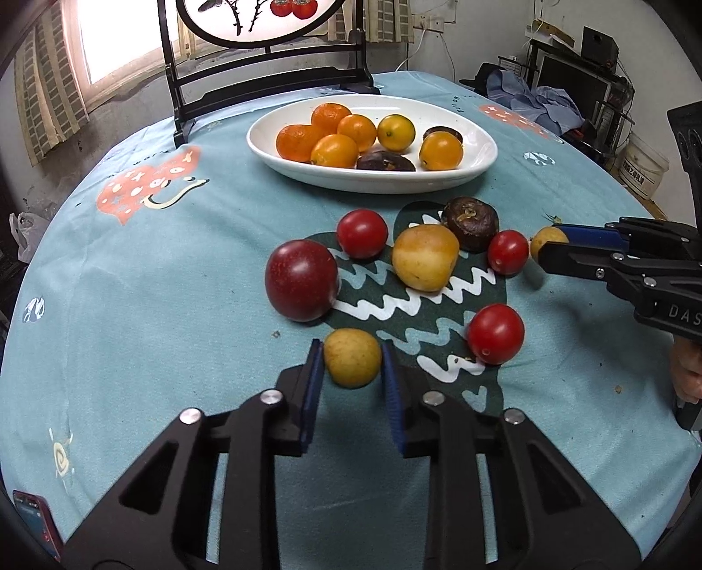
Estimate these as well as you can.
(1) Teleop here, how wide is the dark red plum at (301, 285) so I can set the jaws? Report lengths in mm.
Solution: 35mm.
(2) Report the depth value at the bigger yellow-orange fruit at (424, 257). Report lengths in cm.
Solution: 13.2cm.
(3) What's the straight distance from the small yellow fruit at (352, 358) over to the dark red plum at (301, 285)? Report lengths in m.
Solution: 0.038m.
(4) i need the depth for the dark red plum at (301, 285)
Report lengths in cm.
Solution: 11.8cm.
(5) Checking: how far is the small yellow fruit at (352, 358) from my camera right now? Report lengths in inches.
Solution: 4.2in.
